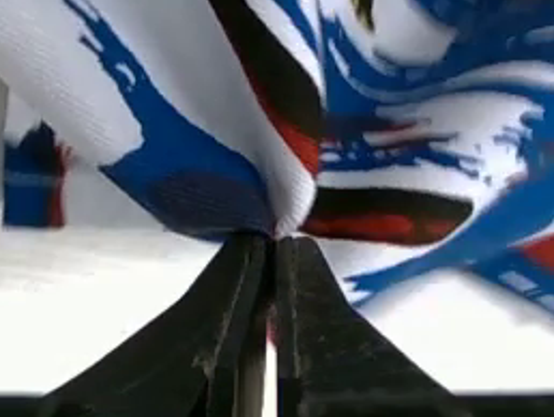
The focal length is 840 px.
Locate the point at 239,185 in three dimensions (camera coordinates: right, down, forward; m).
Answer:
(-0.007, -0.004, 0.153)

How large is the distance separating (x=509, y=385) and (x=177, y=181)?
0.265m

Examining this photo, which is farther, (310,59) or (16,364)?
(16,364)

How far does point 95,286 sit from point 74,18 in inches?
5.22

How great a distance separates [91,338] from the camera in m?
0.268

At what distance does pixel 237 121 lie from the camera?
15.0cm

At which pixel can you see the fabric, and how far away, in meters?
(258, 200), 0.152 meters

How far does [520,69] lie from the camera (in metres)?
0.235

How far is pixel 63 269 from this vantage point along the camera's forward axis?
256 mm

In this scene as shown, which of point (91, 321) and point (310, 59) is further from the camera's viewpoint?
point (91, 321)

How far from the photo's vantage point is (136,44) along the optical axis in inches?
5.87

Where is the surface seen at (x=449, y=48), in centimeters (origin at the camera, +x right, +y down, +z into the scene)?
(5.8, -5.4, 27.7)

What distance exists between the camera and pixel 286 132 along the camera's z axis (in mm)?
145

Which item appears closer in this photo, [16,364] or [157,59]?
[157,59]

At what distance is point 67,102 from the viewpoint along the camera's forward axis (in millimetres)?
148

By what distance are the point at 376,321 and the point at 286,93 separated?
19.6 cm

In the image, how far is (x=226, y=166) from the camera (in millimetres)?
153
